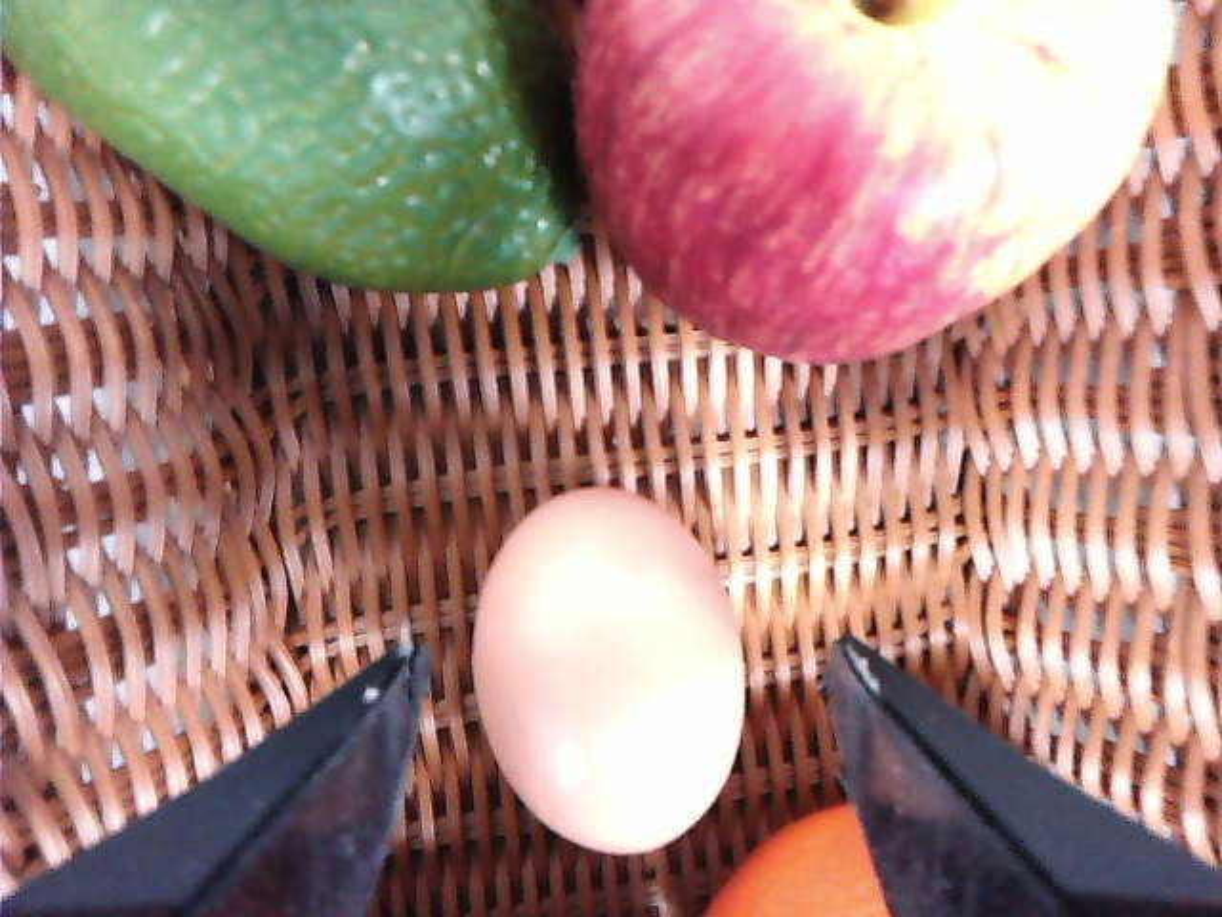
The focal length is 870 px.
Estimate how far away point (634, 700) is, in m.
0.127
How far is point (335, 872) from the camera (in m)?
0.094
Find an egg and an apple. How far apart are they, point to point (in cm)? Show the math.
Egg: at (608, 665), depth: about 12.7 cm
Apple: at (860, 161), depth: about 8.8 cm
Gap across the image: about 6.6 cm
Depth gap = 12.7 - 8.8 = 3.9 cm
Total distance = sqrt(gap across the image^2 + depth gap^2) = sqrt(6.6^2 + 3.9^2) = 7.7 cm
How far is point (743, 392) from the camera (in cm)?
16.2
